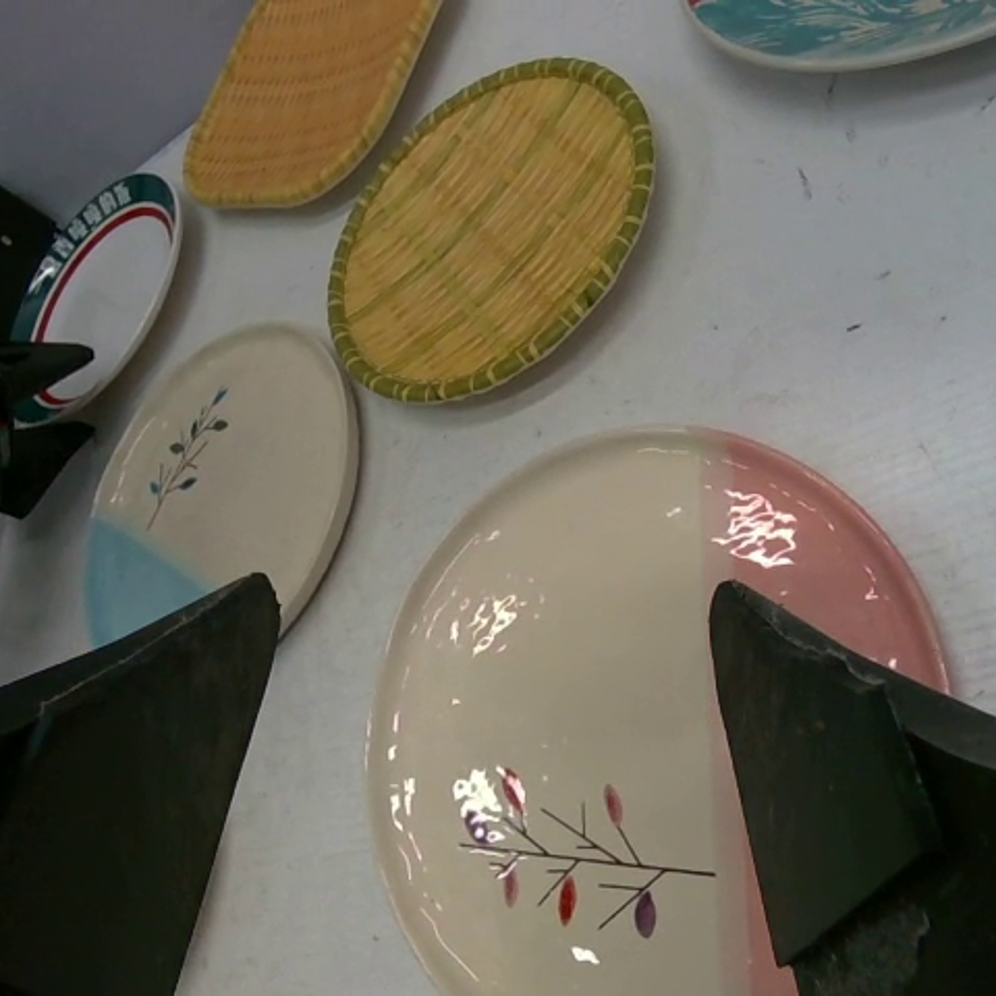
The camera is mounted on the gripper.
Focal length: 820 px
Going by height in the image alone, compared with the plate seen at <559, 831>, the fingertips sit higher.
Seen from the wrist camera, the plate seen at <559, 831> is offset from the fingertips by 1.7cm right.
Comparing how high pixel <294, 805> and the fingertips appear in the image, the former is lower.
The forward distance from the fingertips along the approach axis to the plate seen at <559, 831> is 0.6cm.
